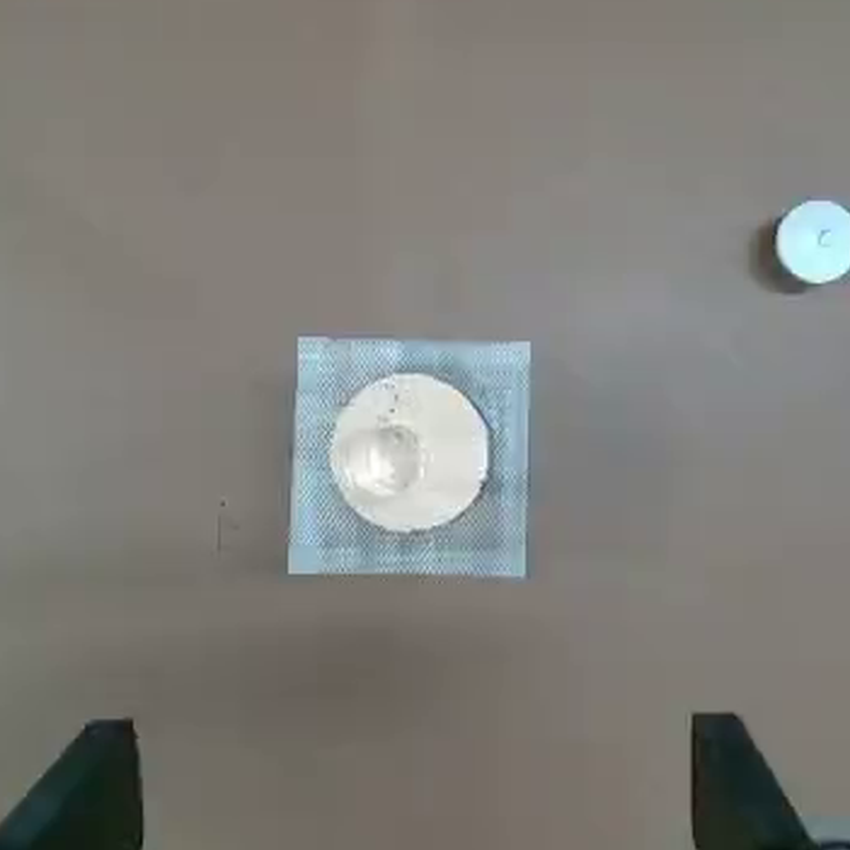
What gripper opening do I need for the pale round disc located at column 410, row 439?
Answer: 8.3 cm
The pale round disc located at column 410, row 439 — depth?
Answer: 49.2 cm
